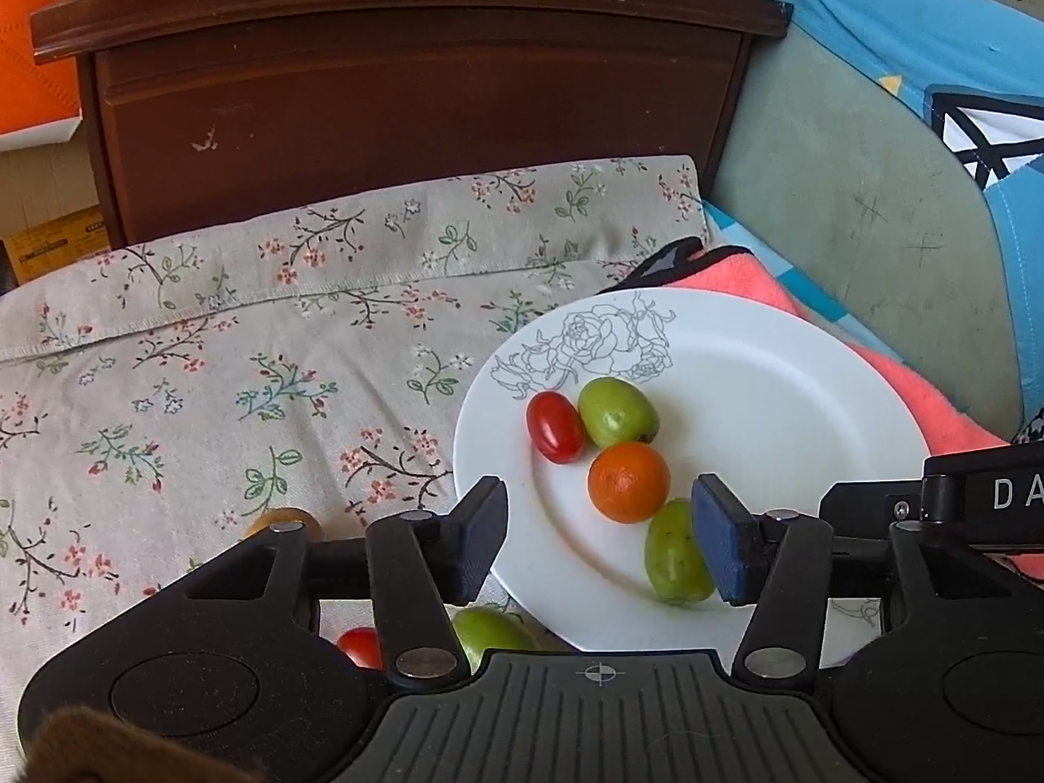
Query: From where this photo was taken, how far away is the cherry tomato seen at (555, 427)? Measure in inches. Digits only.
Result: 9.0
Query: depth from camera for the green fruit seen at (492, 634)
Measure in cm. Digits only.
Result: 15.6
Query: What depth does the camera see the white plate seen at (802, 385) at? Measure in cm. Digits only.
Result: 27.9
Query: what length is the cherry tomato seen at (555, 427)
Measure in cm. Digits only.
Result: 3.0
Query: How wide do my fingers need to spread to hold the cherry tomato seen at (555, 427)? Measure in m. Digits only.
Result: 0.021
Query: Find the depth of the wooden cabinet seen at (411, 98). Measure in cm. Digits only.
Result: 30.9
